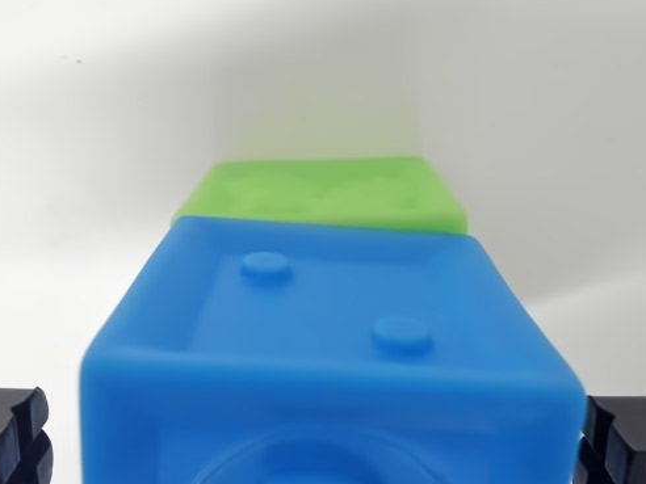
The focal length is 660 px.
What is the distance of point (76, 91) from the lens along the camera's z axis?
166mm

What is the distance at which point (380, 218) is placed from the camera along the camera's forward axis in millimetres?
125

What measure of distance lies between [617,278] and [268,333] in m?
0.129

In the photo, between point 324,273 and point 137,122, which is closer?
point 324,273

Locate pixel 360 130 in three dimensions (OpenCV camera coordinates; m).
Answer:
(0.009, -0.028, 0.168)

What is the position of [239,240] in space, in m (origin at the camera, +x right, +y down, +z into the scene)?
(-0.013, 0.000, 0.107)

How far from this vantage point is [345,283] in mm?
98

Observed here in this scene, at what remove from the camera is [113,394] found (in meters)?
0.072

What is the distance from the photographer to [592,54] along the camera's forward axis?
0.161m

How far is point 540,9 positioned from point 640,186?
0.171 ft

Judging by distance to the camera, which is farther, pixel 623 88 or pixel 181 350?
pixel 623 88

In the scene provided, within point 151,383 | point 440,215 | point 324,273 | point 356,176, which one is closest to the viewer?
point 151,383

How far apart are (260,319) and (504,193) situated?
106 millimetres

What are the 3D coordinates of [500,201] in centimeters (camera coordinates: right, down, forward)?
(4.6, -1.1, 17.3)

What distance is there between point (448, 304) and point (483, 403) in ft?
0.069

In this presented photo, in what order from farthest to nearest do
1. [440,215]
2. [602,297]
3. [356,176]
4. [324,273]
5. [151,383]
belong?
[602,297], [356,176], [440,215], [324,273], [151,383]

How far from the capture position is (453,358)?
0.258ft

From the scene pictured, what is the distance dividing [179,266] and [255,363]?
0.026 m

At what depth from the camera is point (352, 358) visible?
7.7cm

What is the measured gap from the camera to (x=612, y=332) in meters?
0.183

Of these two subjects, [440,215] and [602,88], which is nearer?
[440,215]

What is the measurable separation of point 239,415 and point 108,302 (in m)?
0.119

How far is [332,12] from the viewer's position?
15.9cm
